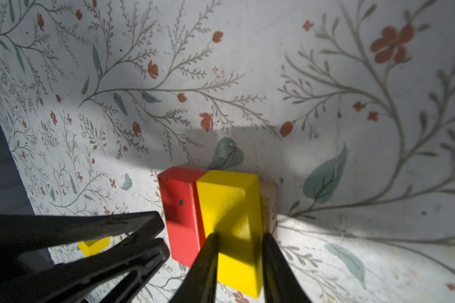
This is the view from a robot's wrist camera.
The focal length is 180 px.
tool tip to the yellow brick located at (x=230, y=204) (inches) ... 1.0
